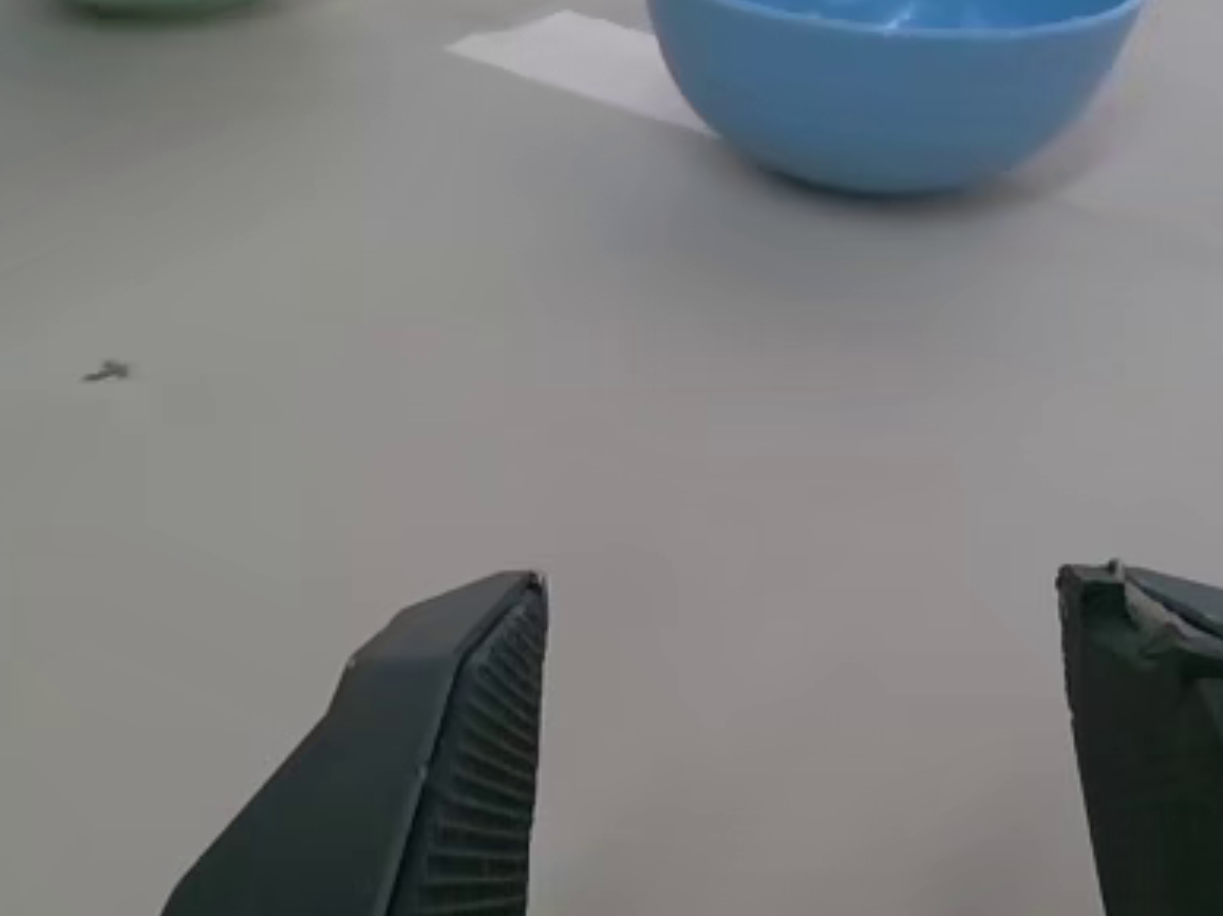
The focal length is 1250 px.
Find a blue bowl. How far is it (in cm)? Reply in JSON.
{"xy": [803, 64], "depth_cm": 28.2}
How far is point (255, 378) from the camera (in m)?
0.254
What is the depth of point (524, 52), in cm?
41.0
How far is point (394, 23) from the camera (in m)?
0.426
